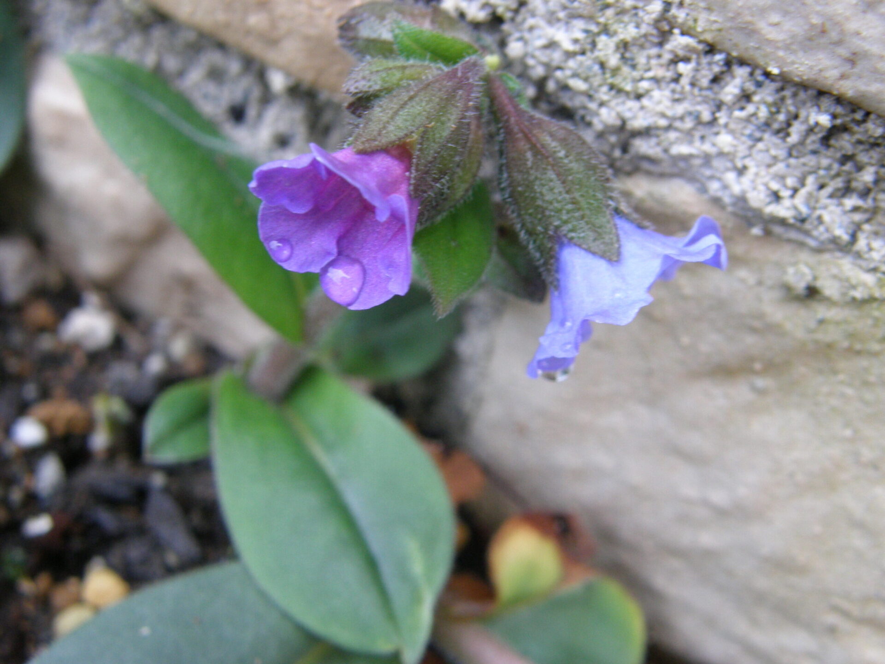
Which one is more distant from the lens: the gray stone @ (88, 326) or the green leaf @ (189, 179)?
gray stone

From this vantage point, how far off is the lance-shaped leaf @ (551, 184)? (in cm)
9.5

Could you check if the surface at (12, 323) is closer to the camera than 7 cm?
No.

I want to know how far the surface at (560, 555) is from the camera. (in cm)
12.2

